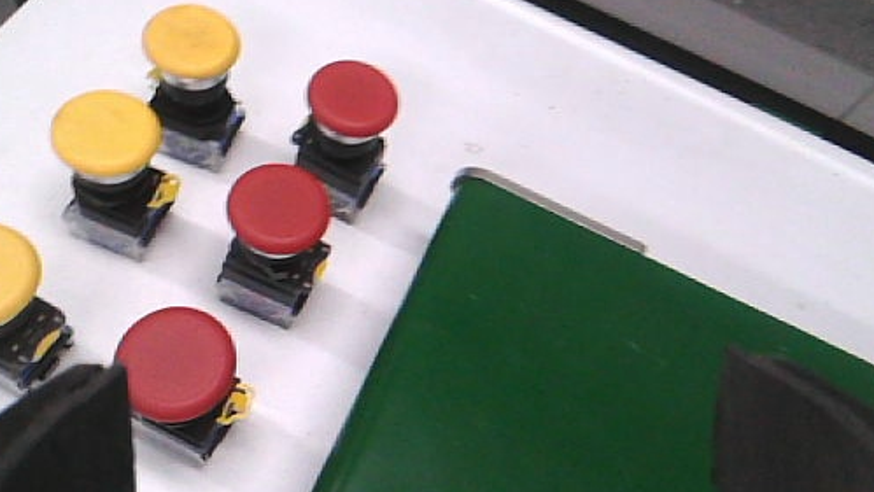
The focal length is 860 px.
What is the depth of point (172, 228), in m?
0.384
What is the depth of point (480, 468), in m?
0.288
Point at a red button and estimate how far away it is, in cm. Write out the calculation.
Position in the image: (179, 352)
Edges: (160, 309), (197, 415)
Apparent size = sqrt((197 - 160)**2 + (415 - 309)**2) = 112 px
Physical size ~ 3.7 cm
Distance from the camera = focal length * physical size / apparent size = 860 * 3.7 / 112 = 28.4 cm
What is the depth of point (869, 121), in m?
0.487
